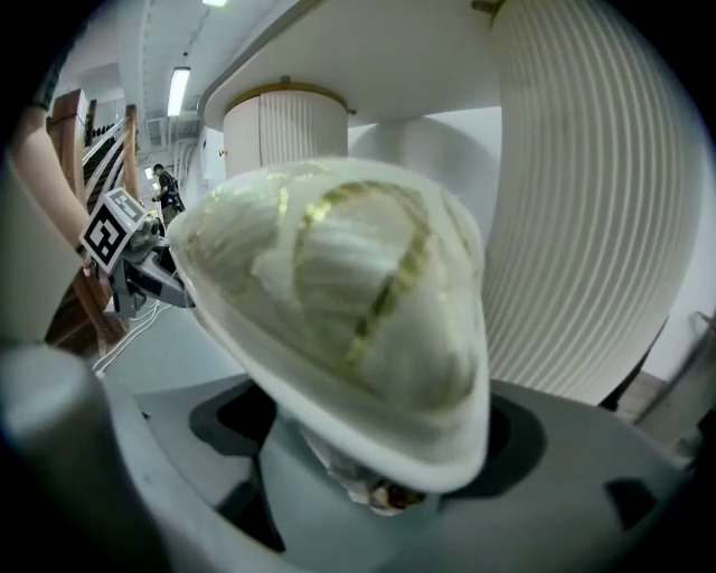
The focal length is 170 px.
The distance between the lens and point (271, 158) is 32 cm.
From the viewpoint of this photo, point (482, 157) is 42 cm away.
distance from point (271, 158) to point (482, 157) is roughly 67 cm
